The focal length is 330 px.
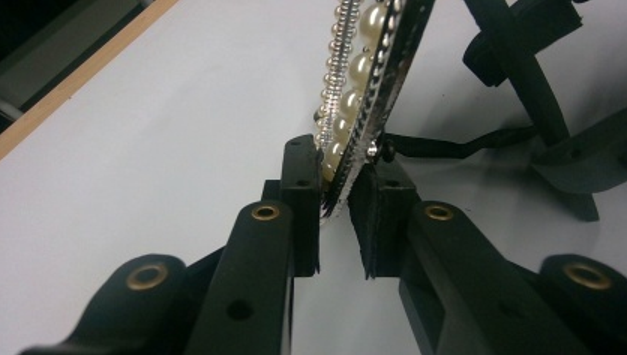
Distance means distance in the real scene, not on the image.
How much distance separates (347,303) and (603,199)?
0.111 m

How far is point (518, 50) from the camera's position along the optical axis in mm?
112

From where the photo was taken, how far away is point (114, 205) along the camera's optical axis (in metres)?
0.205

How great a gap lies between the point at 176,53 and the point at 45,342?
0.788ft

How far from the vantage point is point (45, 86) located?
1.392 metres

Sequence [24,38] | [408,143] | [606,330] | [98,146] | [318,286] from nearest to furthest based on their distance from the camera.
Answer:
[606,330]
[318,286]
[408,143]
[98,146]
[24,38]

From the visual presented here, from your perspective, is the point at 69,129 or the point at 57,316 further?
the point at 69,129

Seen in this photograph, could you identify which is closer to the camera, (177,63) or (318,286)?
(318,286)

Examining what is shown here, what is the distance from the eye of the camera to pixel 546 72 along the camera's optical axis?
0.561 ft

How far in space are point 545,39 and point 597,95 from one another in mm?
51

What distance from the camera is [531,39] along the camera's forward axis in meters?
0.133

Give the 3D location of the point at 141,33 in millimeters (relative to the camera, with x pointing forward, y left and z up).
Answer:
(345, 184, 155)

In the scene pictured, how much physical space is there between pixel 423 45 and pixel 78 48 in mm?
1727

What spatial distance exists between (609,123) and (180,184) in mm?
201

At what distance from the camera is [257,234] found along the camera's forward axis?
0.229ft

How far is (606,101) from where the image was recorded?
15.3cm

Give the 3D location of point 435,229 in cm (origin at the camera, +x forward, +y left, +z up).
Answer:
(7.0, -2.6, -1.1)

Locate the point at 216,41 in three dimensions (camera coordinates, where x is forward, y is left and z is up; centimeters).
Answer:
(28.8, 8.6, 12.2)

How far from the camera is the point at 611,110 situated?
0.490ft

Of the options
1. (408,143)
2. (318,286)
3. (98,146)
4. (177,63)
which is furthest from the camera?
(177,63)

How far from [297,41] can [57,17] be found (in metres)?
1.724

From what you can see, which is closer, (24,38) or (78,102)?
(78,102)

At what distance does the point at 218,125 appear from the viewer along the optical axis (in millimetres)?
220
